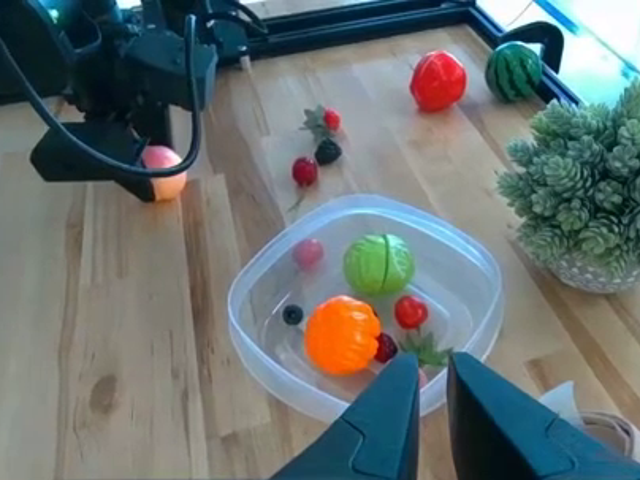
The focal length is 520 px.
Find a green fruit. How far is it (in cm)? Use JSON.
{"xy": [377, 266], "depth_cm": 39.7}
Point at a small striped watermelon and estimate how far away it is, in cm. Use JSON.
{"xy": [512, 65], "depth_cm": 61.8}
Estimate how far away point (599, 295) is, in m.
0.435
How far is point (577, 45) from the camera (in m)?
2.155
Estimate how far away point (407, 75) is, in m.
0.688
